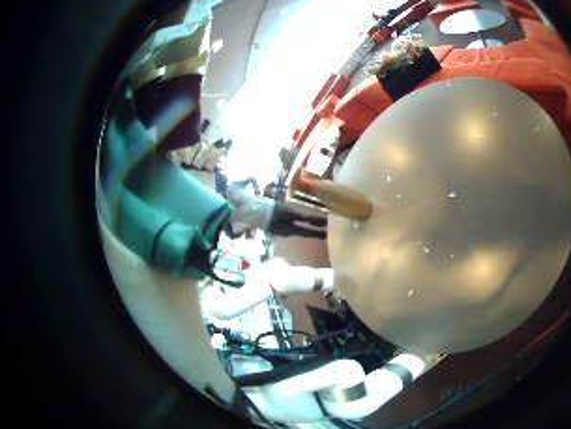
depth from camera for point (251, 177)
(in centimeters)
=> 170 centimeters.
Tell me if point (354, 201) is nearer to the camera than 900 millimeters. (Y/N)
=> Y.
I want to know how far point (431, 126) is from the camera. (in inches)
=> 8 inches.
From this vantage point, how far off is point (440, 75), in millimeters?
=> 153 millimeters.
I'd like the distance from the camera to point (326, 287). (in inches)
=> 22 inches.
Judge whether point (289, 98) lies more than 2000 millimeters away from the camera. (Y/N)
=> Y.
